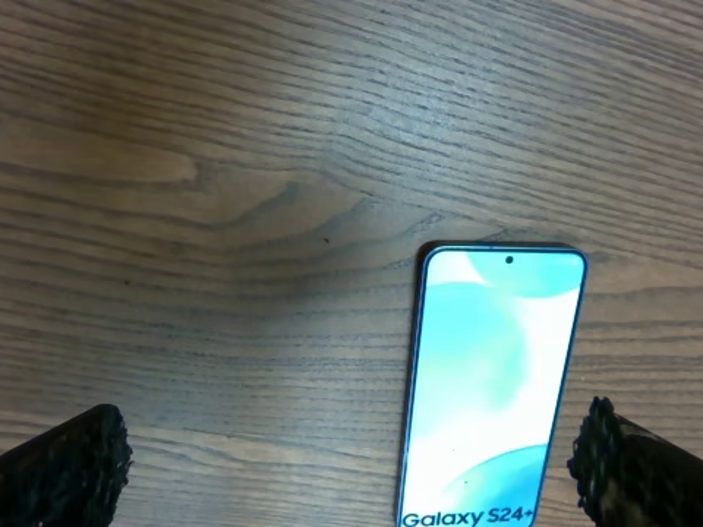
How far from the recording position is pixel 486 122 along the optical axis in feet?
0.634

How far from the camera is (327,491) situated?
0.237 meters

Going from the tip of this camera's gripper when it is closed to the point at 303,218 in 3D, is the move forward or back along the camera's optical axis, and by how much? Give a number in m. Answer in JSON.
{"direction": "forward", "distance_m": 0.101}

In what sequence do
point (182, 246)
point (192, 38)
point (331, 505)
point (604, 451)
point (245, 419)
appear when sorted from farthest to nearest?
point (331, 505)
point (245, 419)
point (182, 246)
point (192, 38)
point (604, 451)

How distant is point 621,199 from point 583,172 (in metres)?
0.024

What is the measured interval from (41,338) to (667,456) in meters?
0.216

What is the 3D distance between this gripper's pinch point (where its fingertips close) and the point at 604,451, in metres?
0.048

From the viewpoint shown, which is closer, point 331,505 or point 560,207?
point 560,207

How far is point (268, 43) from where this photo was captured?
0.575 feet

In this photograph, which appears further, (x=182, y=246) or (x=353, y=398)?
(x=353, y=398)

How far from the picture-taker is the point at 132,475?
22.1 centimetres

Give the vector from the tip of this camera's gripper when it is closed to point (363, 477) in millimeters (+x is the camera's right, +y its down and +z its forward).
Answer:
(5, 74, 142)

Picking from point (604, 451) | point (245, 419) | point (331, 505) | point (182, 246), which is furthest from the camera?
point (331, 505)

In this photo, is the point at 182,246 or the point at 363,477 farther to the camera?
the point at 363,477

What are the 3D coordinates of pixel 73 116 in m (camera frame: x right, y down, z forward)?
(-0.101, -0.054, 0.175)

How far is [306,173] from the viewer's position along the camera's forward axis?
19.1 cm

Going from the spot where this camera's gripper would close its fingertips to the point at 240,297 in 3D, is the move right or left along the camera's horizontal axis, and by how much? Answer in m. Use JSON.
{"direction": "left", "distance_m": 0.047}

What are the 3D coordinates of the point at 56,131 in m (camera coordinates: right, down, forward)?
(-0.108, -0.049, 0.175)

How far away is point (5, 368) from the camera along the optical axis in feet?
0.652

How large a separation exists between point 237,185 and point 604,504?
157mm

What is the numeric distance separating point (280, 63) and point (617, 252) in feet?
0.557

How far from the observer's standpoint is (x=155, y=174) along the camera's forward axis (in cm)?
18.4

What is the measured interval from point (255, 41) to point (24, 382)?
170 millimetres

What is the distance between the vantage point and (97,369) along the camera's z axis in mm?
204

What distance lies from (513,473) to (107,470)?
0.205 metres

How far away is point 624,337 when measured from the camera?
232mm

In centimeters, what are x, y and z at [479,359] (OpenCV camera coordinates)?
(5.8, 4.4, 21.5)
